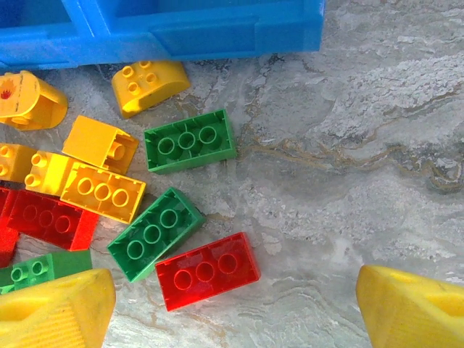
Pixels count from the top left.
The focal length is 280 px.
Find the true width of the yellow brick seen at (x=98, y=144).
about 3.1 cm
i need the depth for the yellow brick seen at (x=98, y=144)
about 20.6 cm
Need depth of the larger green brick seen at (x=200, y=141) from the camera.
about 20.8 cm
